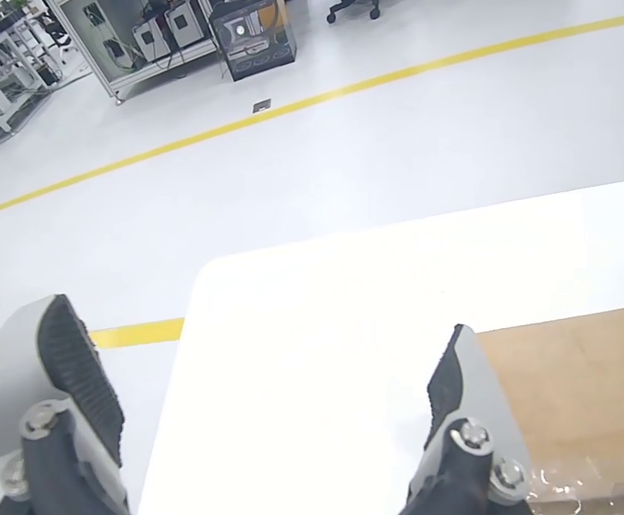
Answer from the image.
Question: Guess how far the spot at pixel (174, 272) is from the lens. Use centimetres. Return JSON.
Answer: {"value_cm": 160.2}

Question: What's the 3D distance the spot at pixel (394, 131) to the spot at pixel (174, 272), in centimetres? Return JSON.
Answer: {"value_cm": 120.4}

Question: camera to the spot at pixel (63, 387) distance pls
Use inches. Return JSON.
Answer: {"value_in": 3.0}

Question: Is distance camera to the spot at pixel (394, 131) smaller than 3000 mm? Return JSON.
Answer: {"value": true}

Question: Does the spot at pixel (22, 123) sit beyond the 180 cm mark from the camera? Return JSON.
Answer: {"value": true}

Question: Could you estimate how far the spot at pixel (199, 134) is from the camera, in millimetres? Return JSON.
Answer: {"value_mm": 2373}

